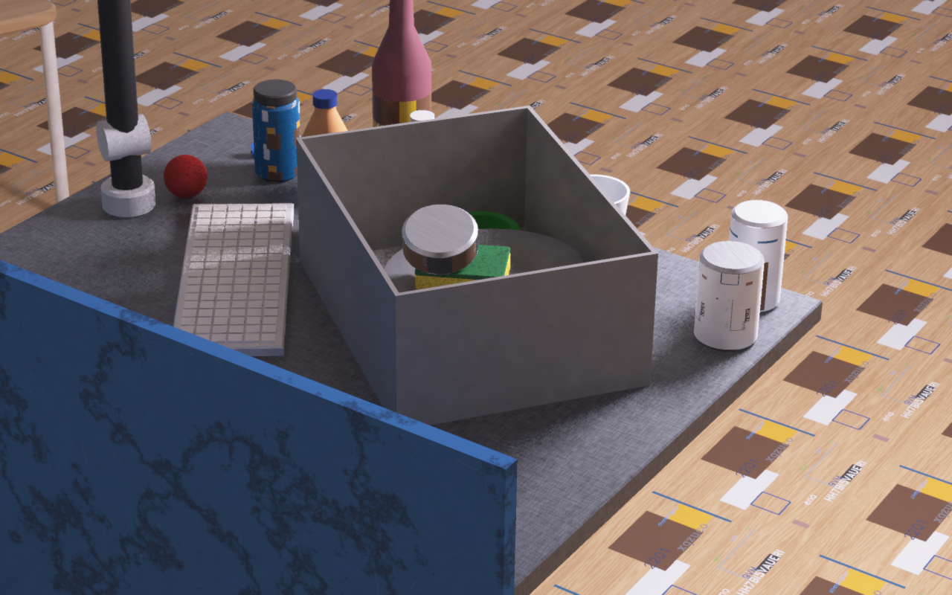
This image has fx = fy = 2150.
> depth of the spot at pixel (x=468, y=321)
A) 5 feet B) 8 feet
B
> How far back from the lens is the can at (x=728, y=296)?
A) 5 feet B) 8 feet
B
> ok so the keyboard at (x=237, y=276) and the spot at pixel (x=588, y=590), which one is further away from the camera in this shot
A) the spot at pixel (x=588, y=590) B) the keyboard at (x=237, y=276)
A
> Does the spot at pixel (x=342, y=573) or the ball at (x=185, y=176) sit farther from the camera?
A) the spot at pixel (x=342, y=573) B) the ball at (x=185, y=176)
B
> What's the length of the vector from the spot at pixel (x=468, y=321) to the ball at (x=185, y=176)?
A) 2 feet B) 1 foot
A
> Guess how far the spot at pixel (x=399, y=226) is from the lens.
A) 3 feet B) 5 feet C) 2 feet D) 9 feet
D
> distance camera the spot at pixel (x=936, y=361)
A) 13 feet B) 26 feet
A
